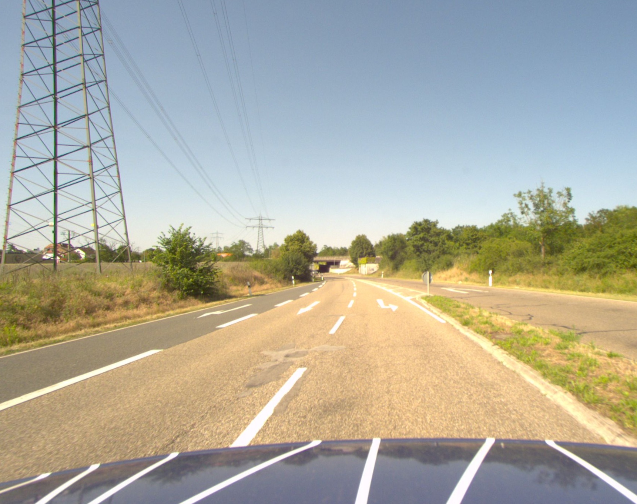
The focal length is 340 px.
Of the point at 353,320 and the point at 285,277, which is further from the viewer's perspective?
the point at 285,277

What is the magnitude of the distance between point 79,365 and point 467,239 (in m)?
66.1

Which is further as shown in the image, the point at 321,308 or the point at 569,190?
the point at 569,190

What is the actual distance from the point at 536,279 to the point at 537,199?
18.2ft

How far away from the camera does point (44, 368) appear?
24.8ft

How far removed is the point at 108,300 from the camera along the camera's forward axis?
56.2ft

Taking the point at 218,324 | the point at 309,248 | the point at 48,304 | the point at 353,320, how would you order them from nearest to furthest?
the point at 353,320 < the point at 218,324 < the point at 48,304 < the point at 309,248

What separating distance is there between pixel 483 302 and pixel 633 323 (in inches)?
255

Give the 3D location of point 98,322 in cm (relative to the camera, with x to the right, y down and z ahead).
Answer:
(-812, 275, 1438)

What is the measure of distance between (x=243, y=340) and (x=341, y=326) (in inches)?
110

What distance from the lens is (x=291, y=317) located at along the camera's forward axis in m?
12.8

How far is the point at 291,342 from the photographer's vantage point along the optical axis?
8.24 meters

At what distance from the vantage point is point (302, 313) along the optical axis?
45.3 ft

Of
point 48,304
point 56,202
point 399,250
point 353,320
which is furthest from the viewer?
point 399,250

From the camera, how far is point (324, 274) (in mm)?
64449

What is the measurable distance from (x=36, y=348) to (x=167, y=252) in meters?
12.9

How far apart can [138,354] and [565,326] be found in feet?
34.6

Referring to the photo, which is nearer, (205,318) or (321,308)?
(205,318)

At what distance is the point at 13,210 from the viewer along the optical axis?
32044 millimetres

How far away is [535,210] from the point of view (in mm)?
22027

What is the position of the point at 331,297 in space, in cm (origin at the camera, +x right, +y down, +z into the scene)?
(100, 283, 2068)

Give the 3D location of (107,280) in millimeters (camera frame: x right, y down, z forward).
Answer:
(-10958, 1610, 20388)

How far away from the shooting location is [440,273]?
39.4 m
